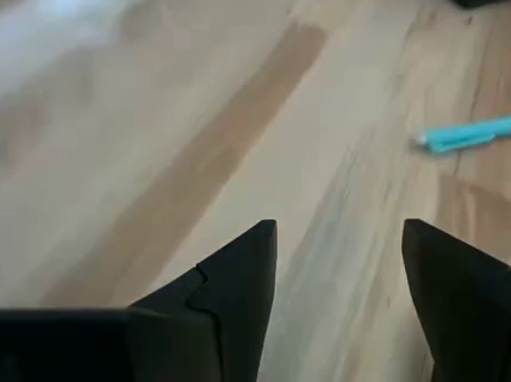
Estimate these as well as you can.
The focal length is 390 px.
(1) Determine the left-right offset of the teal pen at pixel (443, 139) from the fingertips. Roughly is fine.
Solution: right: 6 centimeters
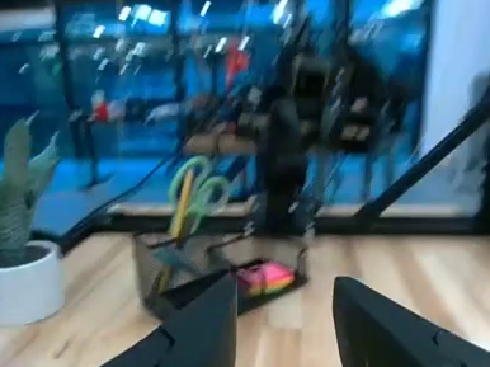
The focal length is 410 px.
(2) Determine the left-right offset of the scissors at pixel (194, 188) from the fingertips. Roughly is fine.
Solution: left: 8 centimeters
